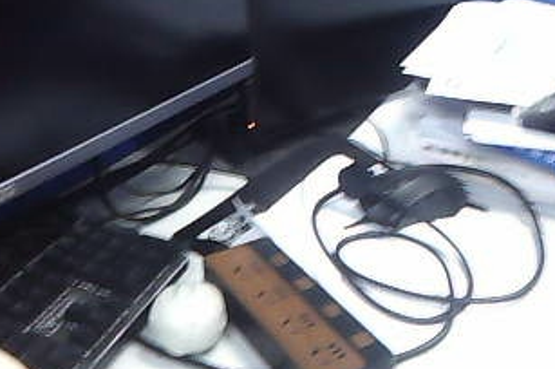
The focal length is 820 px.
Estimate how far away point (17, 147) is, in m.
0.621
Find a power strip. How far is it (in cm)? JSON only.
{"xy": [329, 360], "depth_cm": 58.9}
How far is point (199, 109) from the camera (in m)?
1.004
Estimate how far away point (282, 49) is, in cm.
86.6
